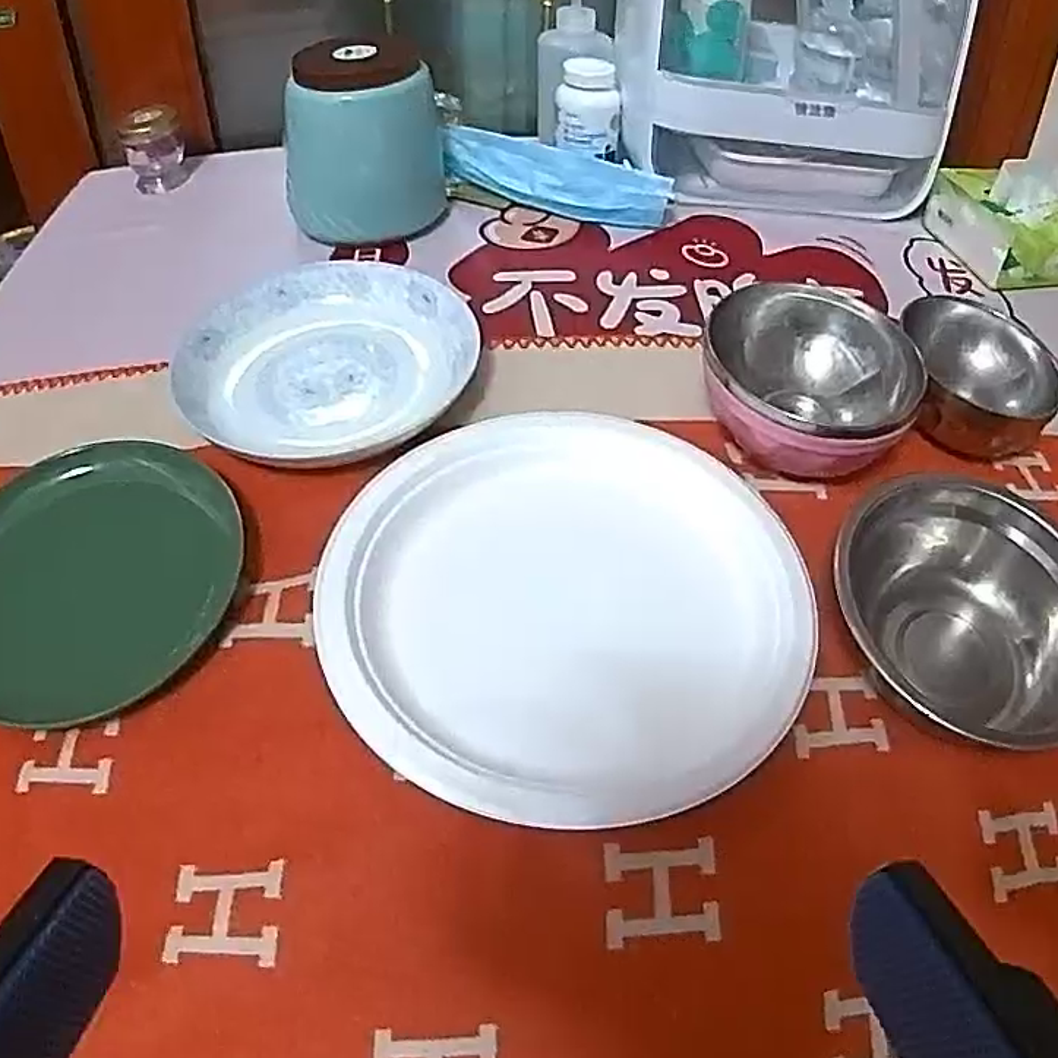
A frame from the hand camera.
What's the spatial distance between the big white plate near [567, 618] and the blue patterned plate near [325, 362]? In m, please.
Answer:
Looks like 0.223 metres.
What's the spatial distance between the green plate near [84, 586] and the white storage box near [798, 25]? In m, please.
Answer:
Looks like 0.615 metres.
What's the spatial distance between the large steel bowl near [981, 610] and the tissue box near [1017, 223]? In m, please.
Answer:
Looks like 0.362 metres.
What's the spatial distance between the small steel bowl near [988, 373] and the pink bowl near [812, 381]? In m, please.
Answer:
Looks like 0.126 metres.
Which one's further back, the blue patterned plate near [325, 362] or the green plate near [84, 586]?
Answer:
The farther one is the blue patterned plate.
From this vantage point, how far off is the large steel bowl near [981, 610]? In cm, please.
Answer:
The large steel bowl near [981, 610] sits about 40.1 centimetres away.
